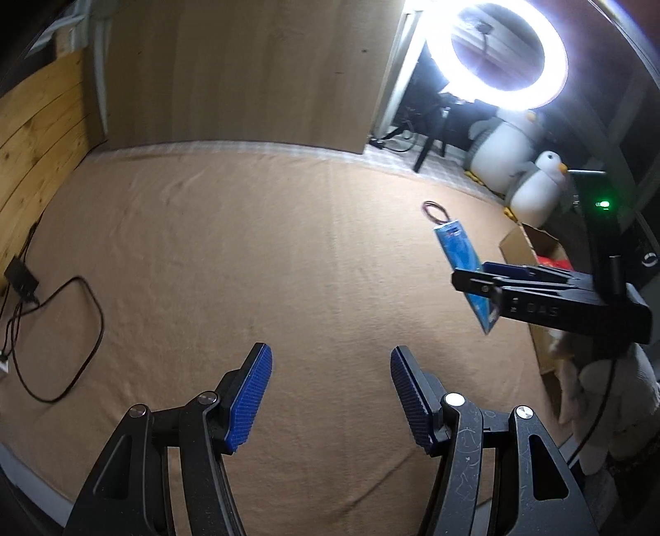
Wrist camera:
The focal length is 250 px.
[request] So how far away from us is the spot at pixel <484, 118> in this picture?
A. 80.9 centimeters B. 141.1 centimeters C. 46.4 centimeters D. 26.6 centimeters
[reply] C
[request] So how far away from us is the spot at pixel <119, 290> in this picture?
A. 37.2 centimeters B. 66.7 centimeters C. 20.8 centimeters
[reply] C
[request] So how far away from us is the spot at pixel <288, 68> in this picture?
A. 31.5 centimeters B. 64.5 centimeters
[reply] A
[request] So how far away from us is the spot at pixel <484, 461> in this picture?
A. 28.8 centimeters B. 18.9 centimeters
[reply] B
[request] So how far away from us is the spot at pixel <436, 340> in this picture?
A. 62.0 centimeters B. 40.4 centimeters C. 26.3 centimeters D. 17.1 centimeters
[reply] C
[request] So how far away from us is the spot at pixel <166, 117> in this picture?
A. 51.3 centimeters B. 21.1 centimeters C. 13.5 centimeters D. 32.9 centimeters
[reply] D
